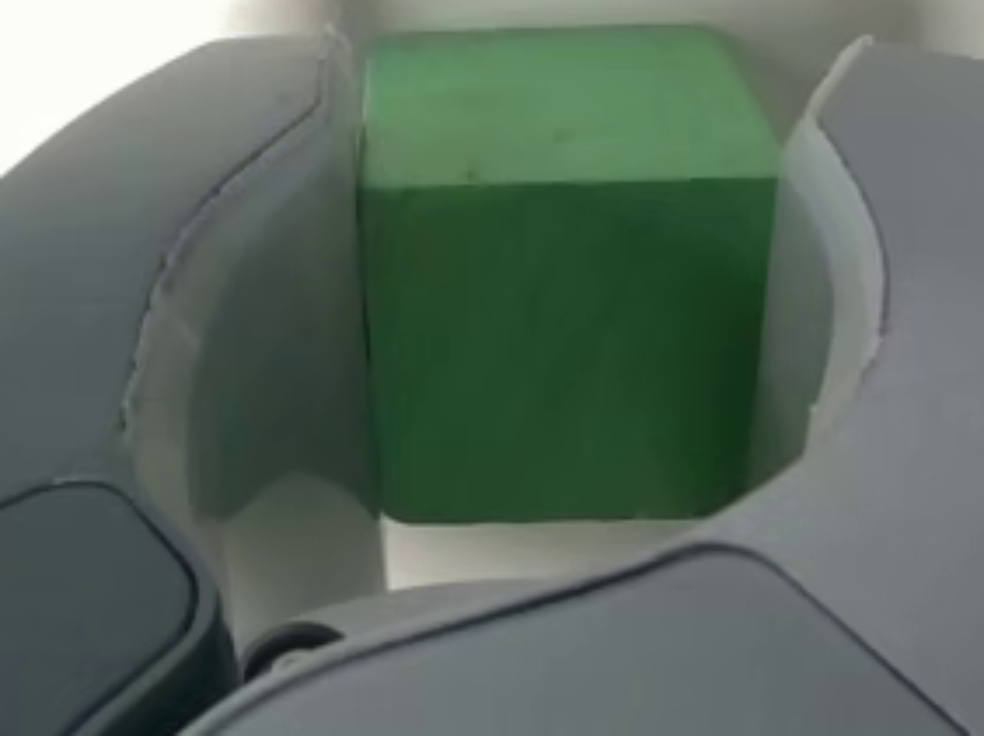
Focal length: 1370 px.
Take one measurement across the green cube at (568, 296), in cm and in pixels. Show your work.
True span ≈ 5.2 cm
Edges: (568, 29), (568, 517)
Span in pixels = 517 − 29 = 488 px
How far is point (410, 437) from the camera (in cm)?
12.6
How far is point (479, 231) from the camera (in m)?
0.119
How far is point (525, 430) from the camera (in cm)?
12.6
